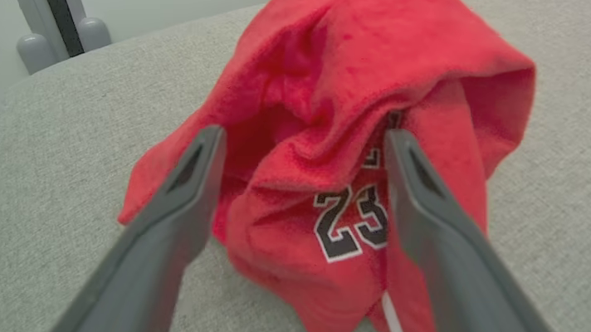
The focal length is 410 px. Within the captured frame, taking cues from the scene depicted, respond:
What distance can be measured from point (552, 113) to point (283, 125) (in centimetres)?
20.0

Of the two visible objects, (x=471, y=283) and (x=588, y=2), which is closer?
(x=471, y=283)

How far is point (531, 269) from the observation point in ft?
0.608

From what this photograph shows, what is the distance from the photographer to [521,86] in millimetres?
132

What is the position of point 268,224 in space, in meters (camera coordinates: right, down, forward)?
(-0.009, 0.019, 0.136)

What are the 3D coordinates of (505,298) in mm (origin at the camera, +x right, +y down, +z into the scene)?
(33, 21, 64)

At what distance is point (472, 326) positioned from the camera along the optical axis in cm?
6.3

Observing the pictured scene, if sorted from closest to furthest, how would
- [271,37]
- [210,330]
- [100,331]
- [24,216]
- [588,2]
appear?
[100,331] < [271,37] < [210,330] < [24,216] < [588,2]

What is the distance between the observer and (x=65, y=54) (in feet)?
1.917

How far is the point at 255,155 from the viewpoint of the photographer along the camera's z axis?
0.153 meters

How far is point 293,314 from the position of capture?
0.579 ft

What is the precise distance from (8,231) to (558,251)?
0.928 ft

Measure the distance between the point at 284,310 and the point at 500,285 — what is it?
0.411ft

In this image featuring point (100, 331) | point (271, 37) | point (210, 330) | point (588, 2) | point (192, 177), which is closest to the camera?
point (100, 331)

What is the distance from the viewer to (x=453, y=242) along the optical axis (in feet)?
0.238

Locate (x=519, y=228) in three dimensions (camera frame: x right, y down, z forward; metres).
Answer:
(0.109, 0.031, 0.198)

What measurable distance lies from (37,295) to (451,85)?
0.673 ft

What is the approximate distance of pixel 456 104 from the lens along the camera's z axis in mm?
119

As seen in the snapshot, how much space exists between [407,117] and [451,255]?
0.173 ft

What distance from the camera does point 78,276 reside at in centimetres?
19.9

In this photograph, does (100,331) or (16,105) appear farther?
(16,105)

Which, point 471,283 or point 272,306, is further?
point 272,306

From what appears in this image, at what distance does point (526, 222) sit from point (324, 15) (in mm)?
149
